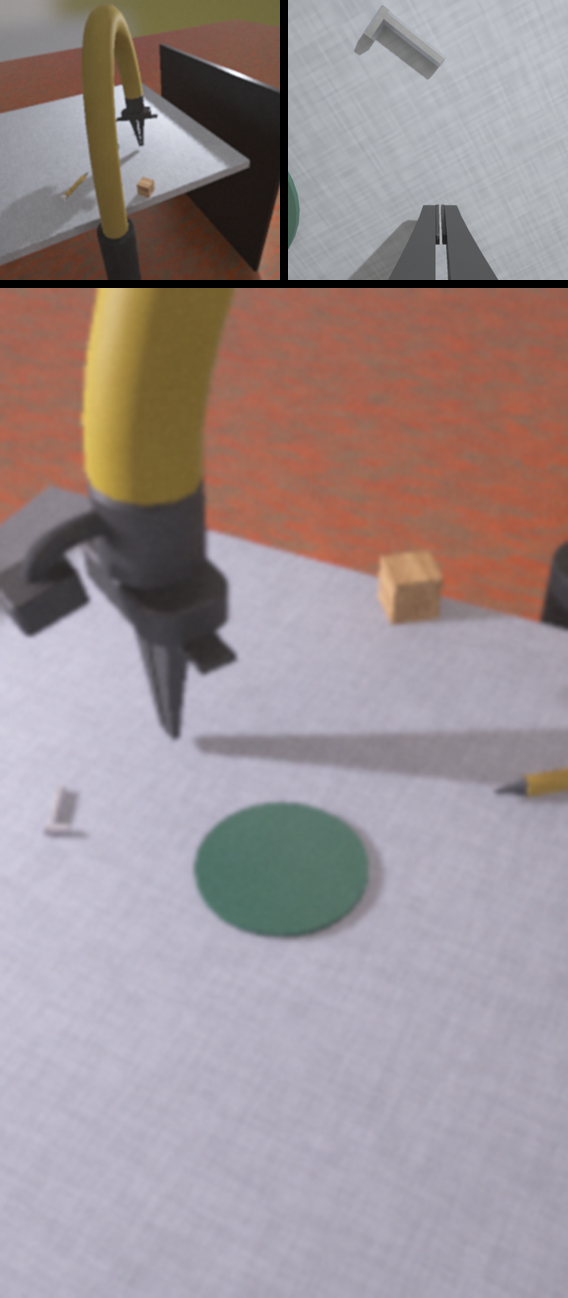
Depth of pixel x=533, y=74 from the viewer, in inches? No need to be exact. The depth is 5 inches.
Which object lies further away from the lens, pixel x=529, y=38 or pixel x=377, y=242? I'd go with pixel x=377, y=242.
how far pixel x=502, y=123 from the hex key at x=403, y=32
Use inches. No need to be exact. About 3 inches, straight-line.
